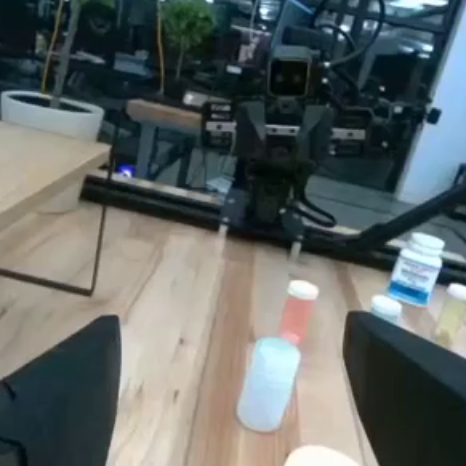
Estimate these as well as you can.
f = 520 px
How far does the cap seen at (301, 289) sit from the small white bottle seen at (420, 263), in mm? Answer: 243mm
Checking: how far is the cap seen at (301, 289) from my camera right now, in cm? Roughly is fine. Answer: 47cm
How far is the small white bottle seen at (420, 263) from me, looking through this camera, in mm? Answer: 628mm
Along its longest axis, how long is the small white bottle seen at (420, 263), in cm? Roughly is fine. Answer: 9cm
